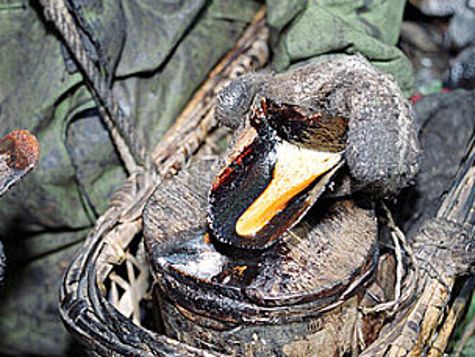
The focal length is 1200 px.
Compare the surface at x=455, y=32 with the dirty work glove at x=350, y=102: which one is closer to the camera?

The dirty work glove at x=350, y=102

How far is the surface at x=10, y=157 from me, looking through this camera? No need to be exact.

795 mm

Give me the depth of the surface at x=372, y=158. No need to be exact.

724 mm

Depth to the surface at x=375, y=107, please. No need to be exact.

729 mm

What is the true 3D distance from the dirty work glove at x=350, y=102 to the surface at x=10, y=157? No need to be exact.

227 mm

